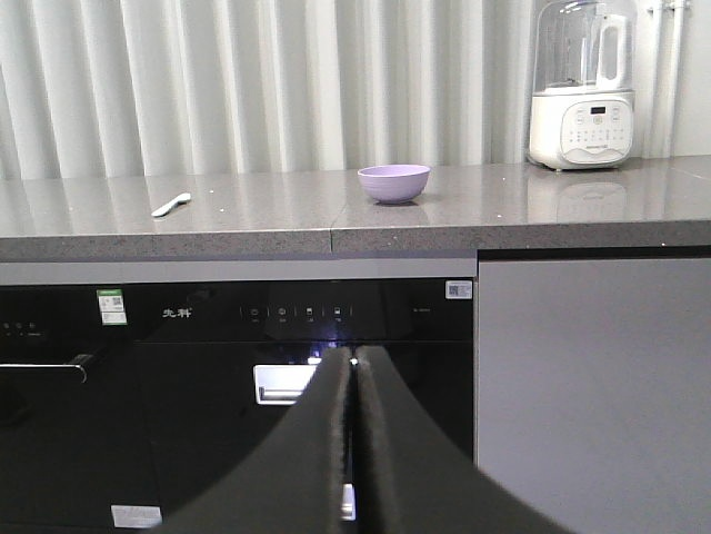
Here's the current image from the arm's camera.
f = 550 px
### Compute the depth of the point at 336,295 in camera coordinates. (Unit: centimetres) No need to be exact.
90

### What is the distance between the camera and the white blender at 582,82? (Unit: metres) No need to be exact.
1.23

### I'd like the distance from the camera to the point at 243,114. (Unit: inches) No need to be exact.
58

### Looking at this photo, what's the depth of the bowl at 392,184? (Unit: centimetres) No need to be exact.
96

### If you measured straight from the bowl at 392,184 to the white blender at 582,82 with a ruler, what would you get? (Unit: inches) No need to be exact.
23

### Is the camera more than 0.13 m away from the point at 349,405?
no

